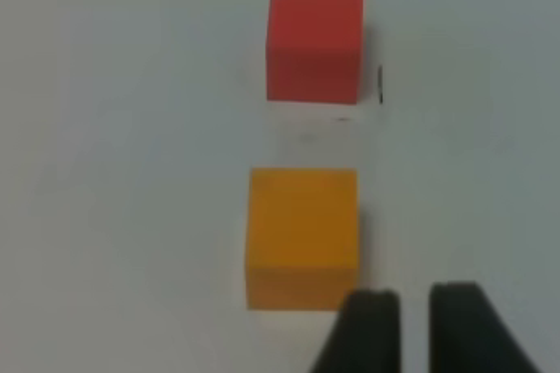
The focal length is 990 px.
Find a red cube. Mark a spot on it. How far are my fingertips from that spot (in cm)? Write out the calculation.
Where the fingertips would meet: pixel (393, 334), depth ≈ 12.0 cm
Red cube: pixel (313, 46), depth ≈ 40.8 cm
Ahead = object depth - fingertip depth = 40.8 - 12.0 = 28.8 cm
Right of the fingertips ≈ -2.7 cm
Down from the fingertips ≈ -4.7 cm
Straight-line distance = √(ahead² + right² + down²) = √(28.8² + (-2.7)² + (-4.7)²) = 29.3 cm
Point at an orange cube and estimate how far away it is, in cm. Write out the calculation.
Location: (301, 223)
Edges: (301, 170), (301, 308)
Size in pixels = 308 - 170 = 138 px
Real size ≈ 5.2 cm
Distance = focal length × real size / size in pixels = 990 × 5.2 / 138 = 37.3 cm
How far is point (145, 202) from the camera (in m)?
0.401
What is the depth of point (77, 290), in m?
0.375
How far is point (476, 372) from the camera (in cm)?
9.4
